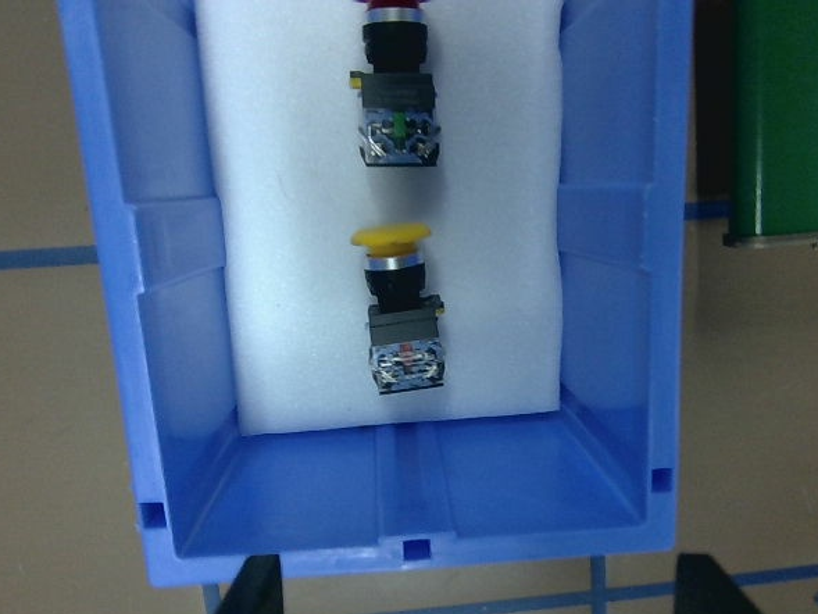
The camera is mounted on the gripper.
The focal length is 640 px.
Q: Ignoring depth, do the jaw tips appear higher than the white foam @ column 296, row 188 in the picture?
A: no
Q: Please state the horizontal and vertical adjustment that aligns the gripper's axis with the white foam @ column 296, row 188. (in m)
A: left by 0.083 m, up by 0.112 m
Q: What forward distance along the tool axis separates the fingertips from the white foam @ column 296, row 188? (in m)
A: 0.175 m
